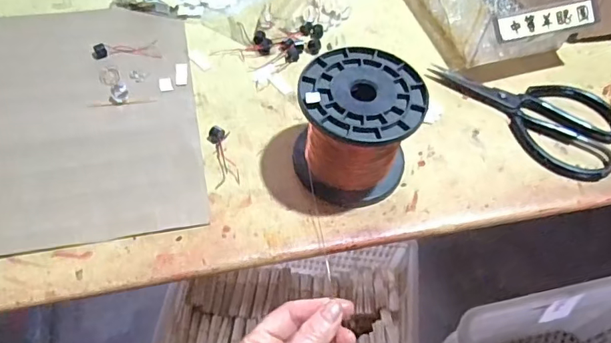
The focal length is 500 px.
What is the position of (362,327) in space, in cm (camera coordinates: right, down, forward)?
(10.8, 29.6, 93.9)

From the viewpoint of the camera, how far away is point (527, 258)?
125.5 cm

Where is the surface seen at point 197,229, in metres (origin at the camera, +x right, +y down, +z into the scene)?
(-0.085, 0.046, 0.390)

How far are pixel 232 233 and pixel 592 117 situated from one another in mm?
366

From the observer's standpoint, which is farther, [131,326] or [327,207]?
[131,326]

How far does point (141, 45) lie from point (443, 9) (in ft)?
1.051

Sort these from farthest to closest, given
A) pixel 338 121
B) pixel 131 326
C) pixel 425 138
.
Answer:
1. pixel 131 326
2. pixel 425 138
3. pixel 338 121

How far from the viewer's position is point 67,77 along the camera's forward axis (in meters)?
0.468

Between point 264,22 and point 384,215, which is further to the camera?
point 264,22

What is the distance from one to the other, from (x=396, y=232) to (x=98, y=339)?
87.2 centimetres

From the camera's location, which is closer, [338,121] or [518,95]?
[338,121]

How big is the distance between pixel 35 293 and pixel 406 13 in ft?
1.489

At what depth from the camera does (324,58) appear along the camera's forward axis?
38.9cm

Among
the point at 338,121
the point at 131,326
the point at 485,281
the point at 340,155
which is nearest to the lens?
the point at 338,121

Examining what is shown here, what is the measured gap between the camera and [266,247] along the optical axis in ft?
1.254

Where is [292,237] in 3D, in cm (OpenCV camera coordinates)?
(-1.0, 5.2, 38.9)

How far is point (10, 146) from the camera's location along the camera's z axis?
1.364ft

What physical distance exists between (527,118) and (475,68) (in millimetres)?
83

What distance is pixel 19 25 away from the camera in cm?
50.8

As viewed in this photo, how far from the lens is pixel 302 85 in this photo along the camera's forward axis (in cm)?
37.1

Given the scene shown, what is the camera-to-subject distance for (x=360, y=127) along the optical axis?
1.158 feet

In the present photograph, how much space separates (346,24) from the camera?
534 mm

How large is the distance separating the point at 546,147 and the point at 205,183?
1.034 feet
